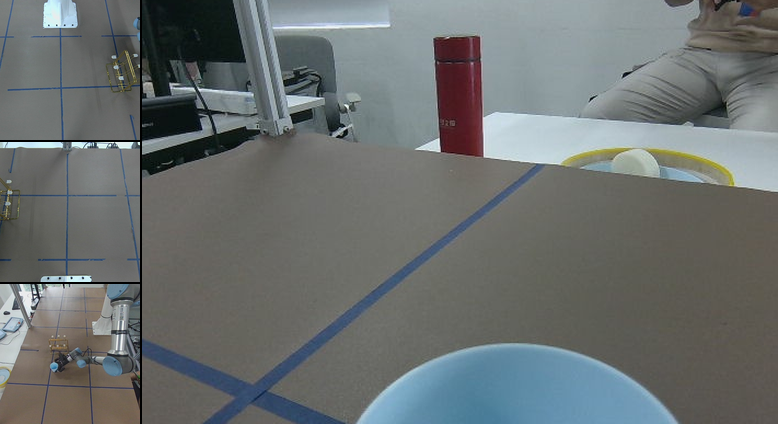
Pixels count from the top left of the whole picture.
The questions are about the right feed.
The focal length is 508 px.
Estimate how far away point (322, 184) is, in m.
0.540
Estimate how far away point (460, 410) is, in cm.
14.7
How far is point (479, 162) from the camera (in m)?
0.587
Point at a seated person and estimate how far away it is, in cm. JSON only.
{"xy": [746, 51], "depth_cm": 127.5}
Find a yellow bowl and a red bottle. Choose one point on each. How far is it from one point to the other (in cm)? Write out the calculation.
Yellow bowl: at (696, 166), depth ≈ 69.5 cm
Red bottle: at (459, 95), depth ≈ 69.3 cm
Difference in the image plane ≈ 33.9 cm
Depth difference = 69.5 - 69.3 = 0.2 cm
Distance = sqrt(difference in the image plane^2 + depth difference^2) = sqrt(33.9^2 + 0.2^2) = 33.9 cm
